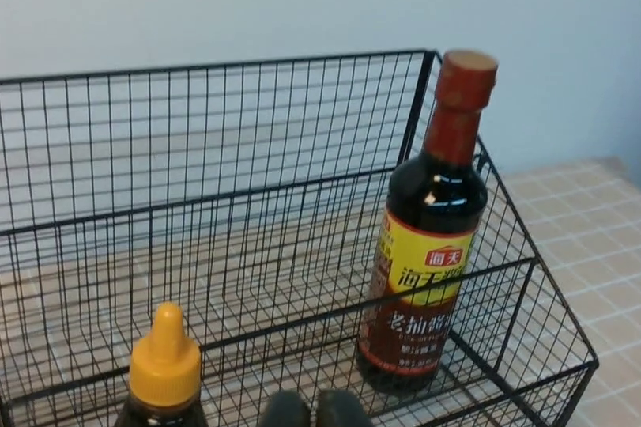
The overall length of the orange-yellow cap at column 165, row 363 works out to 4.8 centimetres.
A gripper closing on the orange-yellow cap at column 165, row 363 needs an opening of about 3.0 centimetres.
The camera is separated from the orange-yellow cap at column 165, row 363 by 30.9 centimetres.
